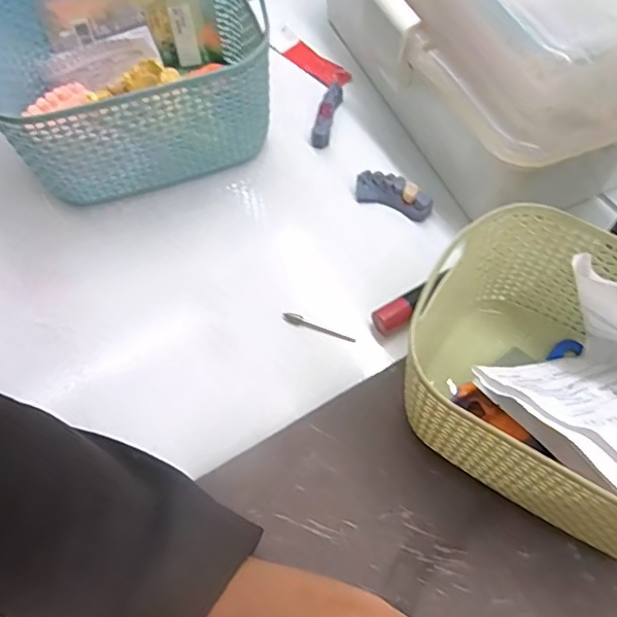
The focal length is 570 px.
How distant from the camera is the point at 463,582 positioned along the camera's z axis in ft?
0.871

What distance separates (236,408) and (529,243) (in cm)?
17.6

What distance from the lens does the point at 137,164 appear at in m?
0.361

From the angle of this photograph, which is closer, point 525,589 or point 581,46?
point 525,589

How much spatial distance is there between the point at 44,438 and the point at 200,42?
29.3 cm

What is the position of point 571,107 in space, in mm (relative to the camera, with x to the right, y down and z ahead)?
(136, -104, 301)

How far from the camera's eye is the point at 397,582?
0.269 meters

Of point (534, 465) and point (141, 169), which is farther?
point (141, 169)

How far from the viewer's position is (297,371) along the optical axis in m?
0.321

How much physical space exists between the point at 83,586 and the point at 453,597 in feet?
0.567

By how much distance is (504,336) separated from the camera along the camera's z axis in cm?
32.1

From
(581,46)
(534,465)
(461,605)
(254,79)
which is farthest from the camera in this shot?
(254,79)

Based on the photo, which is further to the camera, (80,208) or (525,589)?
(80,208)

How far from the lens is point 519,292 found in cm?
32.2

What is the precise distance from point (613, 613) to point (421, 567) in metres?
0.090

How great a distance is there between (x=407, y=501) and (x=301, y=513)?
5.4 cm

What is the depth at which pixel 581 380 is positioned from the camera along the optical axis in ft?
0.915

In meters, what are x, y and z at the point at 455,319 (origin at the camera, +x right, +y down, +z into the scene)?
(0.084, 0.007, 0.324)

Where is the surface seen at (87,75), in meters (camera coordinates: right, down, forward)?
(-0.151, -0.158, 0.409)

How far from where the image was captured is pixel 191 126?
350 millimetres

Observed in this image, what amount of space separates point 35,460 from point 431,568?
0.193 m

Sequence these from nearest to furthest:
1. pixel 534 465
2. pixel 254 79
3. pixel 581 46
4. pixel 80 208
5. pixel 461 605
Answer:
pixel 534 465 < pixel 461 605 < pixel 581 46 < pixel 254 79 < pixel 80 208

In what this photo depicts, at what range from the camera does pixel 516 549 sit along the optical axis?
0.270m
